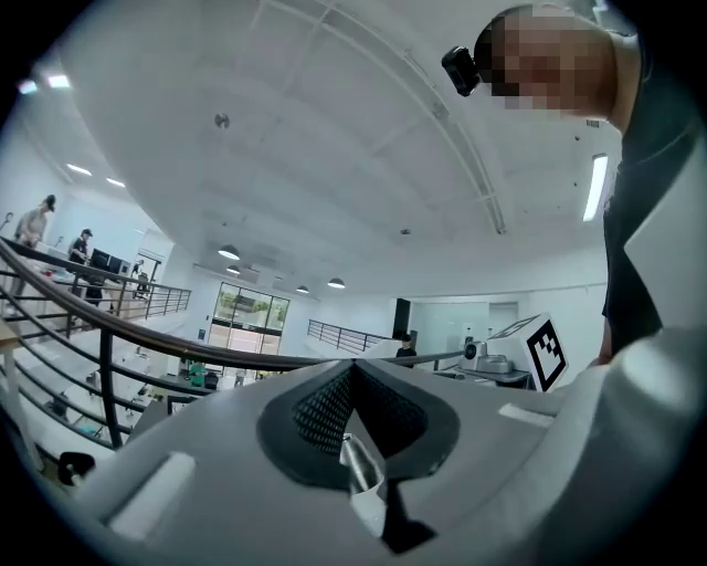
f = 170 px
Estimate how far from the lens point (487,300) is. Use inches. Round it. I'd estimate 154 in.
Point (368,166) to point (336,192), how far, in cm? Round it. Straight line: 92 cm.
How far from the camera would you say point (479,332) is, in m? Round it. Around 3.85 m.
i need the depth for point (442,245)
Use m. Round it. Depth: 3.83 m.
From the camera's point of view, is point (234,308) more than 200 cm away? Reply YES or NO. YES.
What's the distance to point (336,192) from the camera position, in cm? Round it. Around 309 cm.
